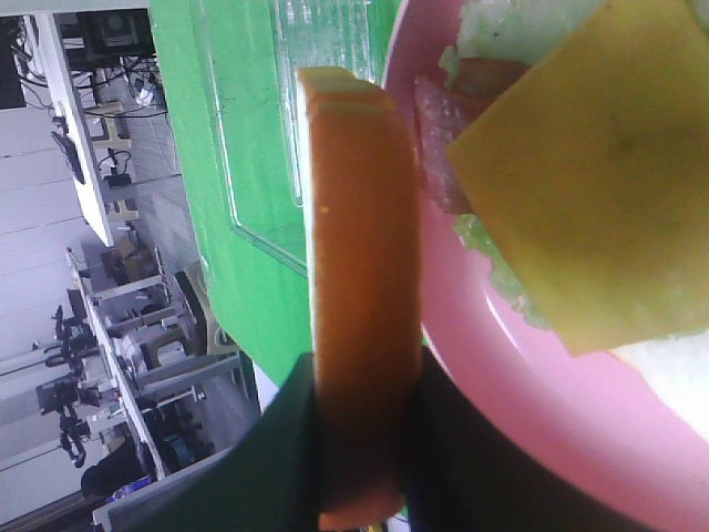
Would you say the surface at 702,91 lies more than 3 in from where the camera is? Yep
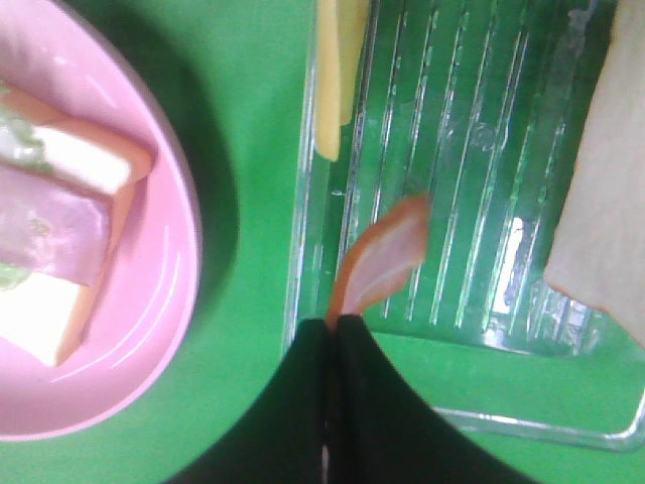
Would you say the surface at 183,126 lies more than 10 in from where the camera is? Nope
